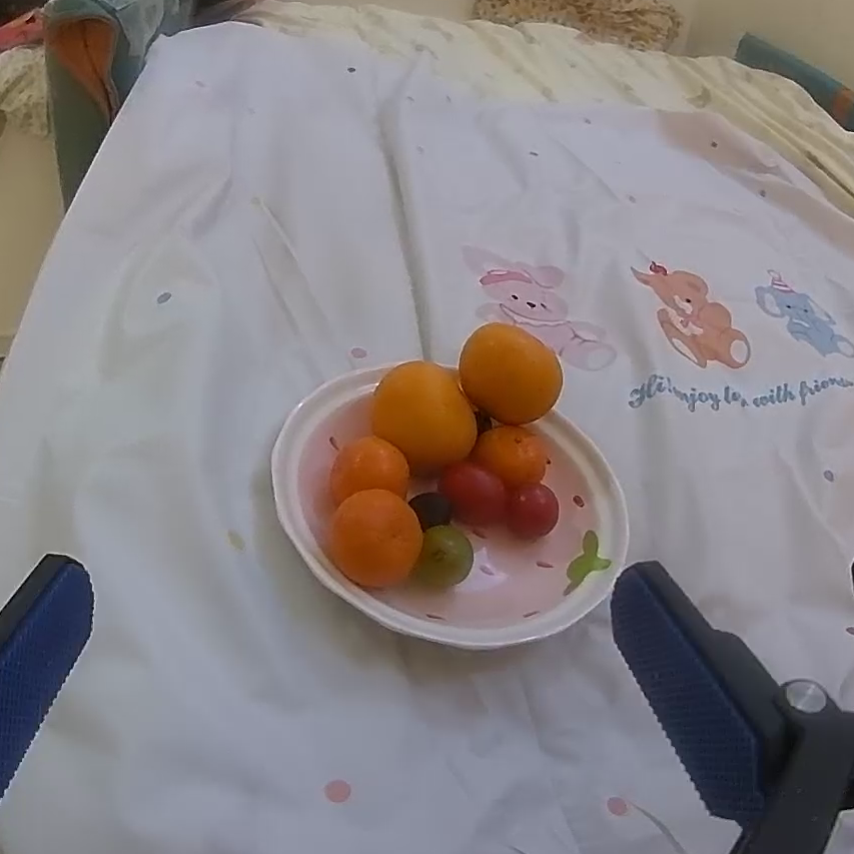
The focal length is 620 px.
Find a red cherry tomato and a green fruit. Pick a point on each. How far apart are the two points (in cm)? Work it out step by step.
Red cherry tomato: pixel (477, 493), depth ≈ 32.0 cm
Green fruit: pixel (444, 565), depth ≈ 28.4 cm
Gap across the image ≈ 3.6 cm
Depth gap = 32.0 - 28.4 = 3.6 cm
Straight-line distance = √(gap across the image² + depth gap²) = √(3.6² + 3.6²) = 5.1 cm
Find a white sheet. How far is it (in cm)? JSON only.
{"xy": [259, 795], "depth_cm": 19.9}
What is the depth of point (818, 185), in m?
0.78
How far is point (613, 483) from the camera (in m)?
0.33
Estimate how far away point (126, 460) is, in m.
0.30
